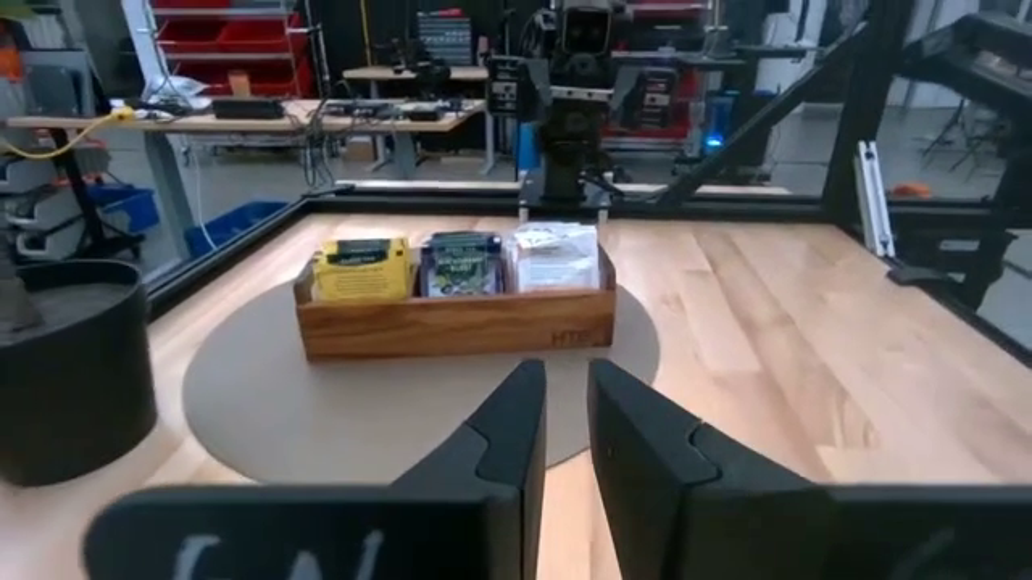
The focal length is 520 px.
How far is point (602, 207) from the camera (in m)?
0.69
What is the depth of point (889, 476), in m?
0.30
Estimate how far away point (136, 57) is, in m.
4.18
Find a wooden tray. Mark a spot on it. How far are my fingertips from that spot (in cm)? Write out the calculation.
Where the fingertips would meet: pixel (568, 386), depth: about 11.0 cm
Wooden tray: pixel (542, 321), depth: about 40.5 cm
Ahead = object depth - fingertip depth = 40.5 - 11.0 = 29.5 cm
Right of the fingertips: about 0.7 cm
Down from the fingertips: about 0.1 cm
Straight-line distance = sqrt(ahead^2 + right^2 + down^2) = sqrt(29.5^2 + 0.7^2 + 0.1^2) = 29.5 cm
